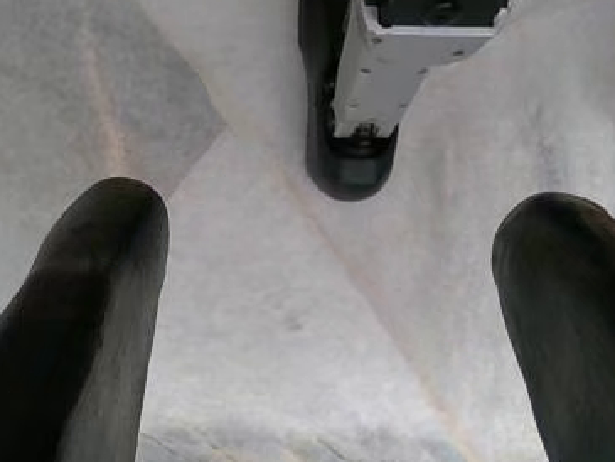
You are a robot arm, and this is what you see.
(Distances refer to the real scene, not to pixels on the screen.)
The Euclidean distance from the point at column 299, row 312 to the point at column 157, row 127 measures 17.6 centimeters.
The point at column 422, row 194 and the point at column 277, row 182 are 10.9 centimeters apart.
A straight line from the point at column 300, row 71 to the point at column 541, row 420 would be 41.5 centimeters long.
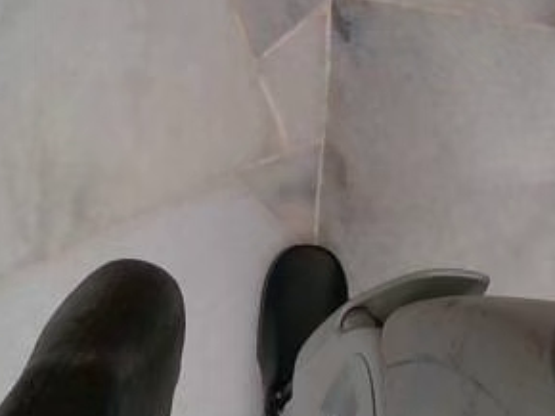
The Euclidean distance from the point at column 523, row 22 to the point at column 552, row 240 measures 18.2 centimeters.
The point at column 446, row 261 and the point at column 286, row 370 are 16.3 centimeters apart.
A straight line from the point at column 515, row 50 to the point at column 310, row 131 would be 18.3 centimeters long.
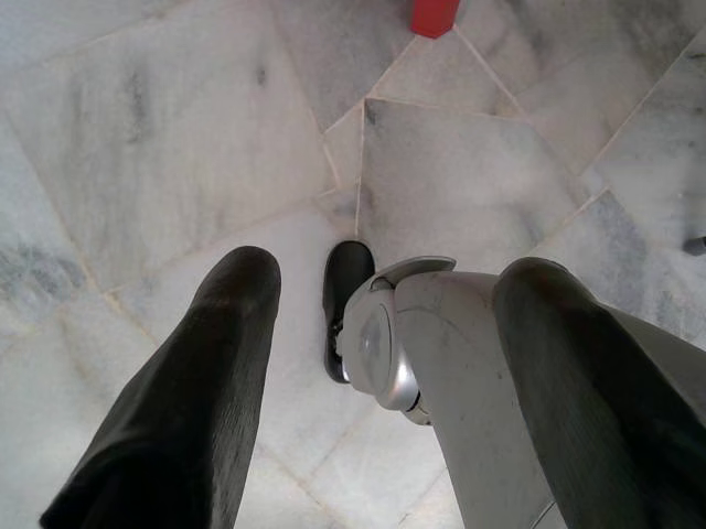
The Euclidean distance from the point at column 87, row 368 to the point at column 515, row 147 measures 67.7 centimeters.
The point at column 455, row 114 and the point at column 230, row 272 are 62.0 centimeters apart.
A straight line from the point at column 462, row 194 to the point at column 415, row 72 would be 18.6 centimeters long.
